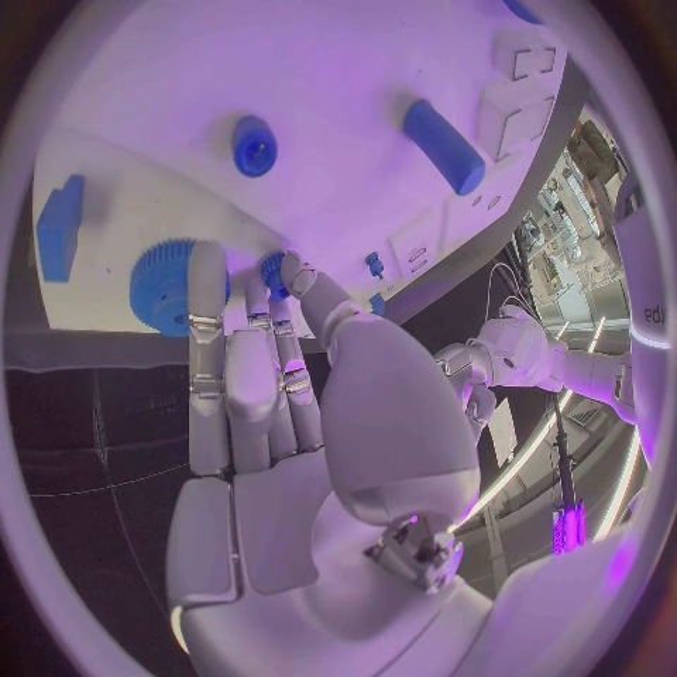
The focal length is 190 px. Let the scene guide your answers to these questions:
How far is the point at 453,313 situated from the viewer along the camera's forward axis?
0.66 m

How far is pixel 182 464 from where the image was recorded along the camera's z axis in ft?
1.49

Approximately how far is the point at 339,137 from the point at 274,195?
0.03m

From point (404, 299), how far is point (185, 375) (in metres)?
0.71

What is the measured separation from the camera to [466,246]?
27.1 cm

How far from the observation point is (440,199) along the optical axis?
0.460 ft

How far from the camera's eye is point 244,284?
0.13 m

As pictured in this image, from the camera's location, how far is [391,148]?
73mm

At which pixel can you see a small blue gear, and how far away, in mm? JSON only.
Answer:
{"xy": [271, 272], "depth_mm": 117}

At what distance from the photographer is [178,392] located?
1.689 ft

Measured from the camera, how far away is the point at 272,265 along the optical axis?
0.12 meters

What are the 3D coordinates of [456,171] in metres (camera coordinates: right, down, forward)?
(0.047, -0.050, 0.052)

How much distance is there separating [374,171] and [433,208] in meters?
0.10

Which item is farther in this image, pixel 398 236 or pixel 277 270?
pixel 398 236

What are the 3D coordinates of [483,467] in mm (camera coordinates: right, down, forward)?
(909, 629, 826)

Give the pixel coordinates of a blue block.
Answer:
[59,227]

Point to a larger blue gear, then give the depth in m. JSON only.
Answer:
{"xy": [162, 282], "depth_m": 0.069}

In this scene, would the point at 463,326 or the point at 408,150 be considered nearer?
the point at 408,150

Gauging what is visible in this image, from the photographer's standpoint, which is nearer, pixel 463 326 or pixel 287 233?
pixel 287 233

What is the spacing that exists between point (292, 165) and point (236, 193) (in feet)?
0.08
